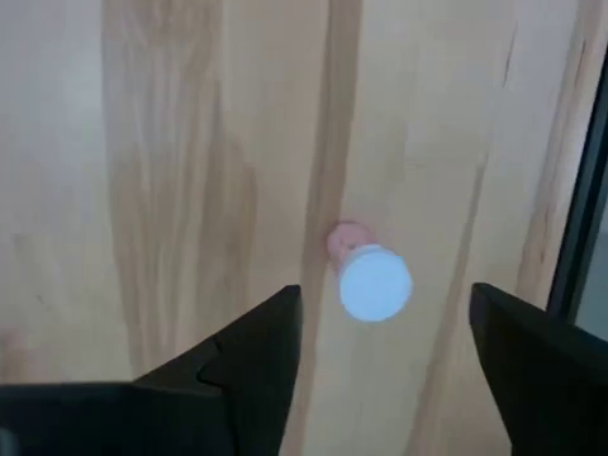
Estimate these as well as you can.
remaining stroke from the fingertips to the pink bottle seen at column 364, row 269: 4 cm
